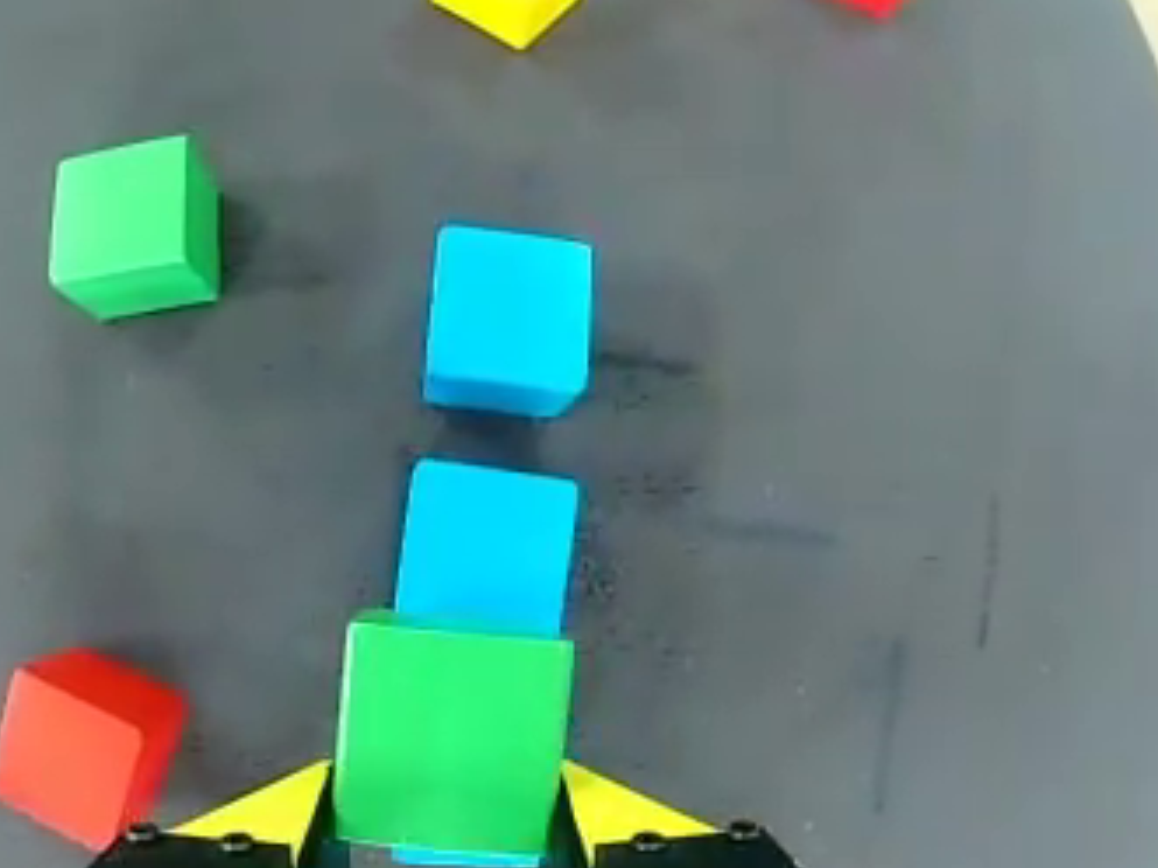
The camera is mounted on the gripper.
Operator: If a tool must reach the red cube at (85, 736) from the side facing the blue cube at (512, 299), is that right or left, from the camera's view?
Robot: Right.
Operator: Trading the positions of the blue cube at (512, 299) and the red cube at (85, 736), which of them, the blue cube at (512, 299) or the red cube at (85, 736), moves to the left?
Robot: The blue cube.
